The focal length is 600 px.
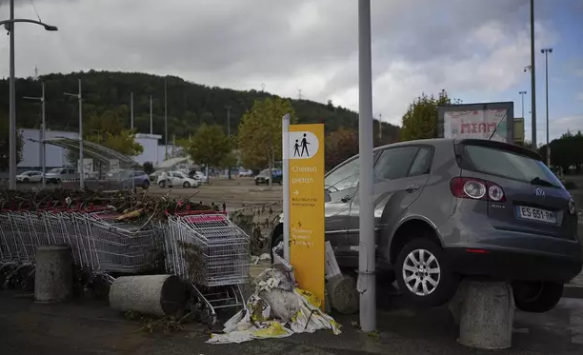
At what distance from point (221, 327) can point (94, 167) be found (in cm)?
3886

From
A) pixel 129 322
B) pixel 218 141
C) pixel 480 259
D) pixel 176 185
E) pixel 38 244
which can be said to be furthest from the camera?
pixel 218 141

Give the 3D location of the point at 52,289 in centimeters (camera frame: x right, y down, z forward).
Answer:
(-316, 149, 796)

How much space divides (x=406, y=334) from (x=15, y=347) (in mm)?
3954

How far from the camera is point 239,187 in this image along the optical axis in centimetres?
5599

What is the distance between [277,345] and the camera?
6024 mm

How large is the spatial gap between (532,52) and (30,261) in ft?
76.2

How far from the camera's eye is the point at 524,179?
6.21 m

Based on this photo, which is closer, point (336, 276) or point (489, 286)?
point (489, 286)

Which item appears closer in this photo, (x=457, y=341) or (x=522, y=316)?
(x=457, y=341)

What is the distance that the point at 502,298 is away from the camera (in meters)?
5.86

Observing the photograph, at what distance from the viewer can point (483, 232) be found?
5.78 meters

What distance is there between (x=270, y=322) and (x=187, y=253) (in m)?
1.27

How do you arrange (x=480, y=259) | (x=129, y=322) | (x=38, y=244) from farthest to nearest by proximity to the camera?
(x=38, y=244)
(x=129, y=322)
(x=480, y=259)

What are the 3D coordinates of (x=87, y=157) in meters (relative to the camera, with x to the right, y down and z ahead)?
(-14.28, -1.40, 42.02)

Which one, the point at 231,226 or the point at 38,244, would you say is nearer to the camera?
the point at 231,226

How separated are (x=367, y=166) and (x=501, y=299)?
185cm

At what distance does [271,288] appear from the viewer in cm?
665

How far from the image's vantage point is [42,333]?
21.1 feet

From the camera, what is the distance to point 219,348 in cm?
590

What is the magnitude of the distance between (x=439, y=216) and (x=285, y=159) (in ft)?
6.75

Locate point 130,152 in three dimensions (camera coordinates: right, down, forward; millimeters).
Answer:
(-20496, -3163, 76792)

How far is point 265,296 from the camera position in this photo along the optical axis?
6653 mm
